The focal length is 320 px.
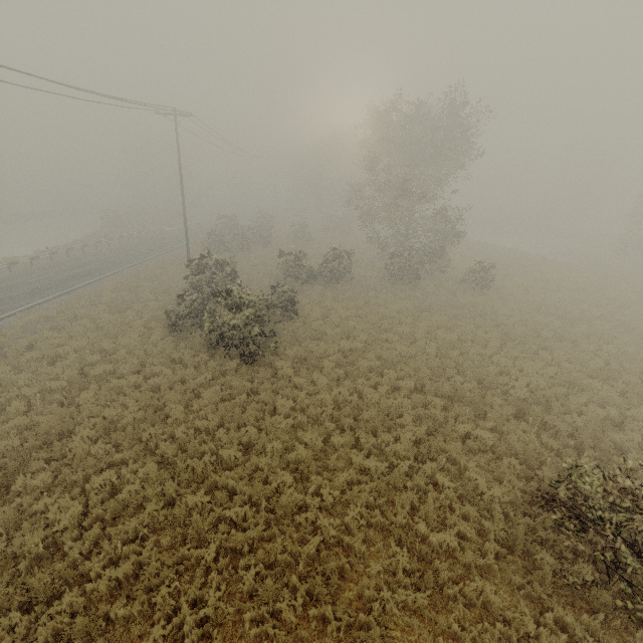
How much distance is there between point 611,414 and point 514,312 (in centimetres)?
1022

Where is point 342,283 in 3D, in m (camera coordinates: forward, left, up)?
(25.44, -1.63, 2.98)

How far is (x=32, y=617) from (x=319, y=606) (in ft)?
16.9

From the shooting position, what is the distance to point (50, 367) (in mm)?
13000

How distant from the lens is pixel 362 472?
917cm

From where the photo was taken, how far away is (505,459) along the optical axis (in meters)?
9.21

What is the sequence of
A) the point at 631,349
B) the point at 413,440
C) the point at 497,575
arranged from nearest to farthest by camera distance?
the point at 497,575
the point at 413,440
the point at 631,349

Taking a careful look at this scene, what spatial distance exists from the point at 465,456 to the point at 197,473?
24.7ft

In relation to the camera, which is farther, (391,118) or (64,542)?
(391,118)

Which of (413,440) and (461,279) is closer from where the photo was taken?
(413,440)

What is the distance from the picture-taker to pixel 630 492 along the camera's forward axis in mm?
5805

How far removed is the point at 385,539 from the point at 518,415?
706 cm

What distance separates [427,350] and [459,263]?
20.9m

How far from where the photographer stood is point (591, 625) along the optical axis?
586cm

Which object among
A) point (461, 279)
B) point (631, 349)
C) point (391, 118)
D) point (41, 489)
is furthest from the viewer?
point (461, 279)

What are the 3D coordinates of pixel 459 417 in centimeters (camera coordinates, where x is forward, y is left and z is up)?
(1087, -467, -324)

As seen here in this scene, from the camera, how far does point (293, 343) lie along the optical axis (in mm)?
15844

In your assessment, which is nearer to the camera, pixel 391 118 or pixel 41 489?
pixel 41 489

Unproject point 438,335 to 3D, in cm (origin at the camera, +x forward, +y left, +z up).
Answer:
(1688, -614, -71)
